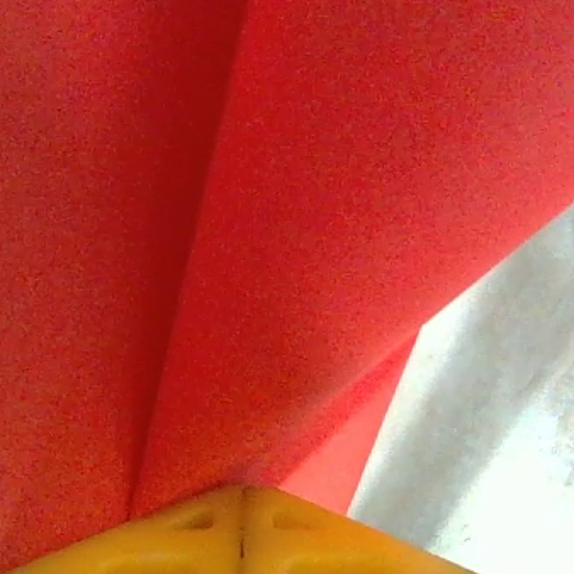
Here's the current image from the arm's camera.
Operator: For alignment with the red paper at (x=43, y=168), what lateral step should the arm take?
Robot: 0.018 m to the left
